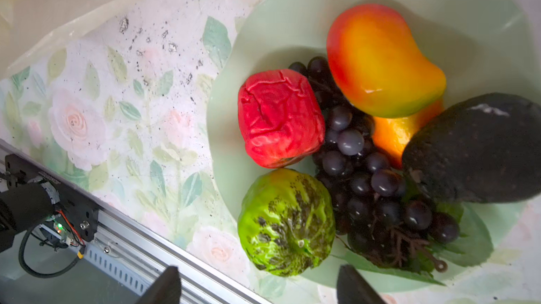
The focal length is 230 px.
### If the image is cropped to the columns between its left edge and the bright green fruit at [286, 224]'s center, is the glossy mango's center inside the crop?
a. no
b. yes
a

### If the green leaf were shoved to the right across the picture, would it head toward the edge or the middle?
a. the edge
b. the middle
a

### Taking error as where the robot ended minus where it should be, in image x increasing rightward: if it should be at the bright green fruit at [286, 224] but ended at the green leaf, is the error negative or positive?
a. negative
b. positive
b

### Which direction, right or left, would the fruits travel in this view if relocated to the gripper's other side?
a. left
b. right
a

### If you pan a magnifier upward starting at the photo's bottom edge, which of the glossy mango or the green leaf does it pass over first?
a. the glossy mango
b. the green leaf
b

### Sliding the camera sideways to centre the glossy mango, which way should it move, left or right?
a. left
b. right
b

